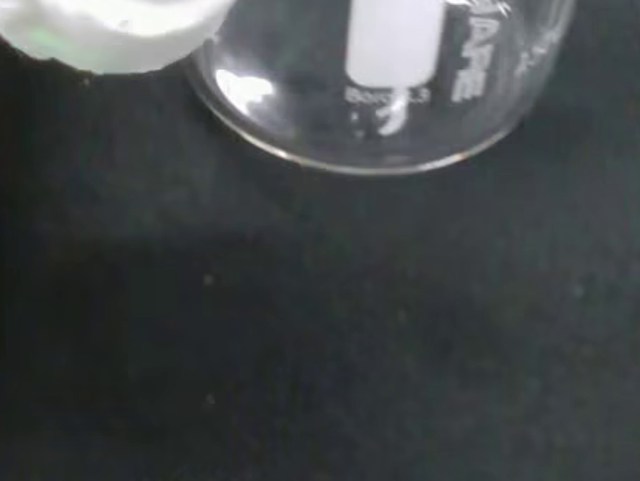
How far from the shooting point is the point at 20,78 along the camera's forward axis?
153 millimetres

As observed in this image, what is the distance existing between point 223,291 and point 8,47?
0.195 feet

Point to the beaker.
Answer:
[411, 17]

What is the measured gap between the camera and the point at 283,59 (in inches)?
5.85

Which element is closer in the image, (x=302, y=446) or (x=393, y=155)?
(x=302, y=446)

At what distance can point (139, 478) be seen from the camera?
116 mm

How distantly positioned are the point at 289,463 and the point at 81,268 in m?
0.041

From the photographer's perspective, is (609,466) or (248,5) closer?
(609,466)

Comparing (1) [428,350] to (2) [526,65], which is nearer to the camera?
(1) [428,350]

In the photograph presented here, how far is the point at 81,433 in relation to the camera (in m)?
0.119

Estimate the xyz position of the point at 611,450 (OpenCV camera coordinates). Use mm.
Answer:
(38, 27, 122)

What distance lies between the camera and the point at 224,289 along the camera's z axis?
13.2 cm

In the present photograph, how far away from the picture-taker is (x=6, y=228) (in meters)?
0.136

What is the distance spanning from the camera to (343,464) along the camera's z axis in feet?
0.389

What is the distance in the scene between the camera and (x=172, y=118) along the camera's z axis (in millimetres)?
150

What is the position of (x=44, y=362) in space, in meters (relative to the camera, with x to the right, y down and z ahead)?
(-0.036, 0.016, 0.124)

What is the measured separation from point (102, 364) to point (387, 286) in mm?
41

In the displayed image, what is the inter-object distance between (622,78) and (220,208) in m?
0.074
